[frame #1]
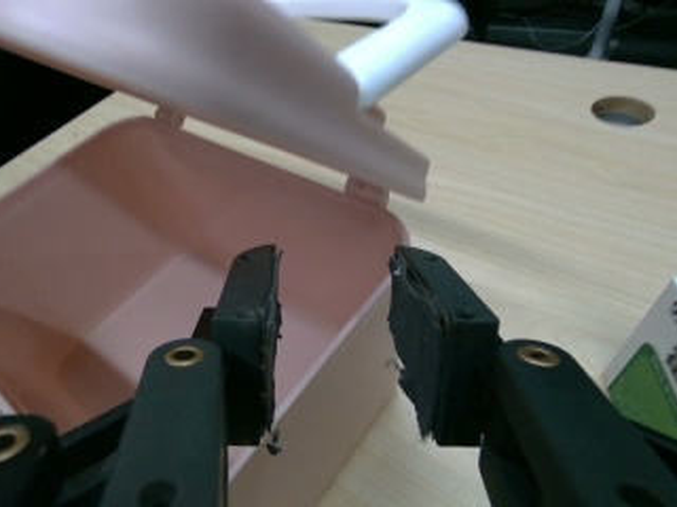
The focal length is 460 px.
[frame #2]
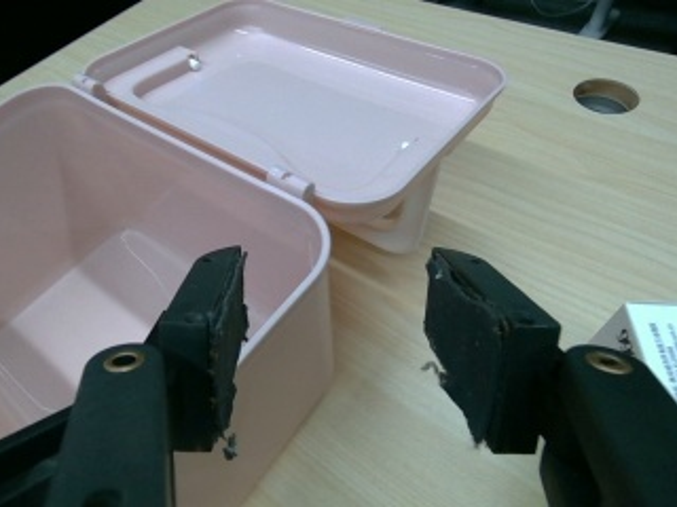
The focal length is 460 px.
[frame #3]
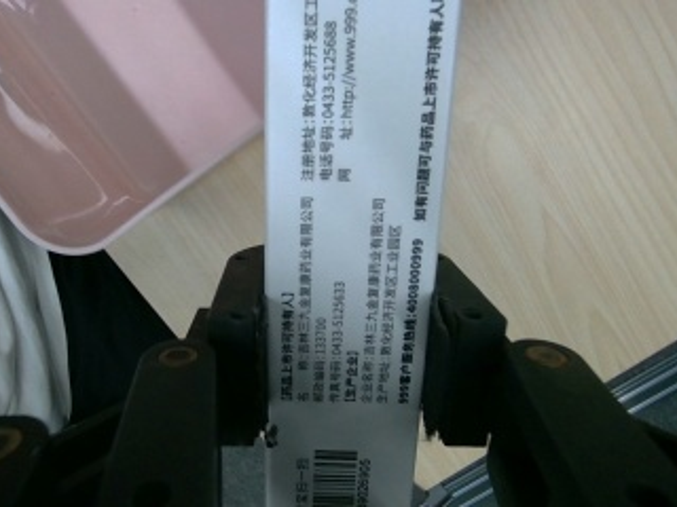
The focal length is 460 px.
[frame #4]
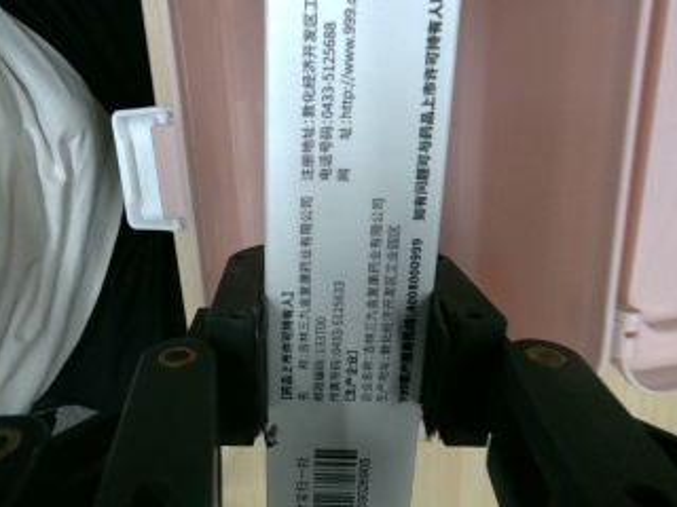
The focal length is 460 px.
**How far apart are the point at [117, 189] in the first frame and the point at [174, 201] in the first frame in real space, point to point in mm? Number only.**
41

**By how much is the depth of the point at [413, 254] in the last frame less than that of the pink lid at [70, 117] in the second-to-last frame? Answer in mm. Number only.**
189

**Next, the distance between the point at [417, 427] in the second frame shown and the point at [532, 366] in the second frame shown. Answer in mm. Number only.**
195

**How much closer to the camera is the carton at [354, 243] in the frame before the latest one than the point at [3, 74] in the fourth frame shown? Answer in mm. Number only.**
184

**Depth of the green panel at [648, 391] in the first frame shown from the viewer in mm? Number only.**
233

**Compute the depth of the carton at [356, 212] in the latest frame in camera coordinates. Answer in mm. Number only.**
82

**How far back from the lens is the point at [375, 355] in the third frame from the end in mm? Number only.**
279

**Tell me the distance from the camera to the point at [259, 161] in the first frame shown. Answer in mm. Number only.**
241

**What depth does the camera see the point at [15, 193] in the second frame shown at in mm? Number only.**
264

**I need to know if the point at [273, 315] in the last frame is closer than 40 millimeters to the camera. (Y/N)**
N

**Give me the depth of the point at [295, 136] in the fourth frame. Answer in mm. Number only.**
78

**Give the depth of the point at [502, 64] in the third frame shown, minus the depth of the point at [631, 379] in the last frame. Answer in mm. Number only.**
98

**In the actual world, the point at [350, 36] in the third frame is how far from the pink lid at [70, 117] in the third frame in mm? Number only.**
265

